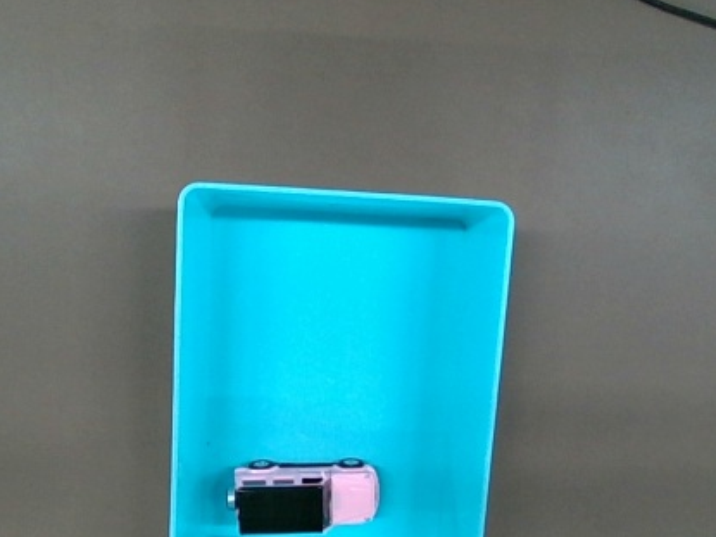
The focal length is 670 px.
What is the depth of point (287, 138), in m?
0.568
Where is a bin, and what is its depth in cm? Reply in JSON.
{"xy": [490, 366], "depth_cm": 51.1}
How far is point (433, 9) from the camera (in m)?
0.557
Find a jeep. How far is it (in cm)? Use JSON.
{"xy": [309, 496], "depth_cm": 56.1}
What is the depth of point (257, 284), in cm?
58.4
